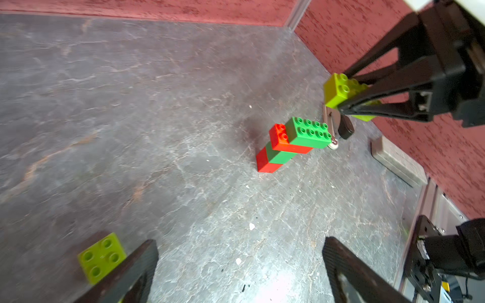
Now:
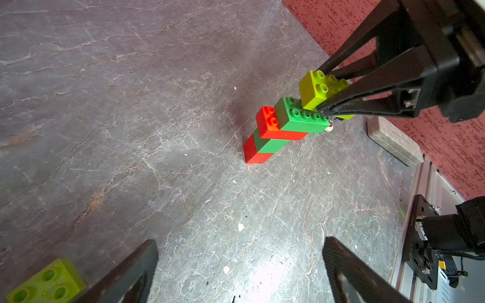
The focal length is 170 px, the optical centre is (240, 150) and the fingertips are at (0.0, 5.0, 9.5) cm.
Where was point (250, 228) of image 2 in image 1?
[259, 228]
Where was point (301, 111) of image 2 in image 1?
[307, 129]
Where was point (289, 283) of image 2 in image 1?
[293, 281]
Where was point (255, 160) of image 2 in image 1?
[266, 169]
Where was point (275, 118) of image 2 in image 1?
[285, 134]
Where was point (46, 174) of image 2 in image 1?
[103, 168]
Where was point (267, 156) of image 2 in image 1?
[276, 167]
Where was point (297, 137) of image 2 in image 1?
[304, 151]
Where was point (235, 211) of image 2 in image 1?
[247, 212]
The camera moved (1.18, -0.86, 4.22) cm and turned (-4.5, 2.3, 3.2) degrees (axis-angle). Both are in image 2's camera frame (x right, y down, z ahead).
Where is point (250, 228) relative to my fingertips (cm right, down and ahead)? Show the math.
In image 1: (259, 228)
Lens distortion: small
Corrected for the turn = (259, 228) rotated by (4.5, -2.3, -3.2) degrees = (255, 211)
Shift in y = 211 − 228 = -17 px
Pixels from centre = 211 − 150 = 61 px
Depth = (focal length × move down − pixels from centre × move ahead) / shift = (170 × (-0.86) − 61 × 4.22) / (-17) = (-146.2 − 257.42) / (-17) = -403.62 / (-17) = 23.7 cm
Right of the camera ≈ 1.3 cm
Down from the camera ≈ 10.2 cm
From the fingertips = (right, down, depth) − fingertips = (1.3, 10.2, 23.7) − (0.0, 5.0, 9.5) = (1.3, 5.2, 14.2) cm
Is that point where the fingertips would close? no
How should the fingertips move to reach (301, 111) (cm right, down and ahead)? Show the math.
In image 1: (307, 129)
Lens distortion: small
Corrected for the turn = (307, 129) rotated by (4.5, -2.3, -3.2) degrees = (298, 112)
Shift in x = 298 − 301 = -3 px, too small to triangulate
Estimated depth ≈ 19.5 cm
Right of the camera ≈ 7.0 cm
Down from the camera ≈ -4.1 cm
From the fingertips = (right, down, depth) − fingertips = (7.0, -4.1, 19.5) − (0.0, 5.0, 9.5) = (7.0, -9.1, 10.0) cm
Is that point where the fingertips would close? no
